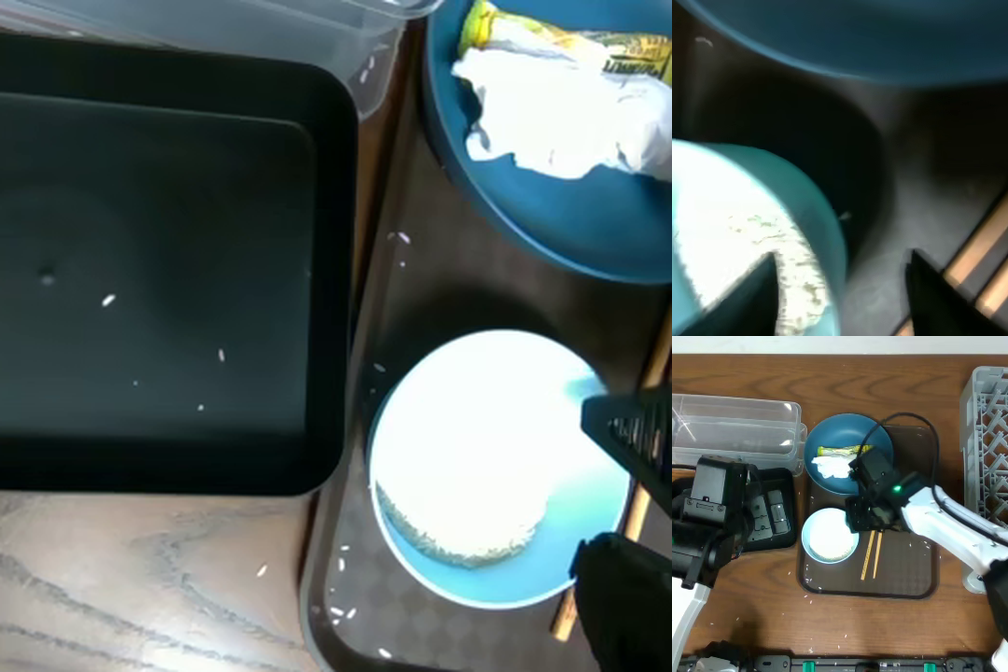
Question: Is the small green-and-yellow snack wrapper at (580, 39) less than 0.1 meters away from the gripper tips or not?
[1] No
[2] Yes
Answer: [1] No

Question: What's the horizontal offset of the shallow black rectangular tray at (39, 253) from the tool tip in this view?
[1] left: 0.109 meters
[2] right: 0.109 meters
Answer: [1] left: 0.109 meters

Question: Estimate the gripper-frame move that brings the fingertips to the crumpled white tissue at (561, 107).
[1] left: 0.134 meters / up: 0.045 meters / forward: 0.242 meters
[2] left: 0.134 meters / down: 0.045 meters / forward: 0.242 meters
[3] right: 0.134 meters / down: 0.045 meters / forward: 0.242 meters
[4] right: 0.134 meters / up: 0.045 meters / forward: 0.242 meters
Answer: [4] right: 0.134 meters / up: 0.045 meters / forward: 0.242 meters

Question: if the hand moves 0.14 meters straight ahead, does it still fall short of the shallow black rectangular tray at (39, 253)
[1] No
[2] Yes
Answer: [2] Yes

